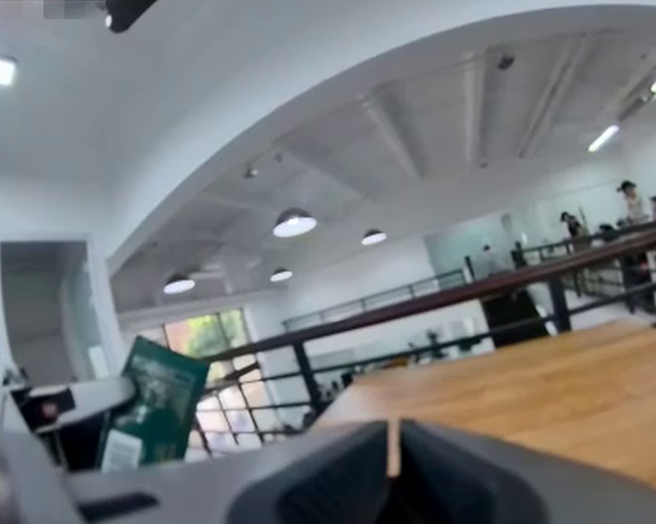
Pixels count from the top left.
- which is deeper the surface at (355, 242) or the surface at (547, 114)
= surface at (355, 242)
- Would you say the surface at (528, 357) lies more than 1 m from where the camera is? Write 1 for yes and 0 for no.
= 0
- dist the surface at (608, 171) to the surface at (355, 242), in meters? Number only.
= 6.48
- I want to know how far the surface at (449, 82) is from the camera. Measure in meters. Number only.
= 3.17
- Checking: how far is the surface at (608, 171) from my camera right now, in meters? Number only.
= 3.71
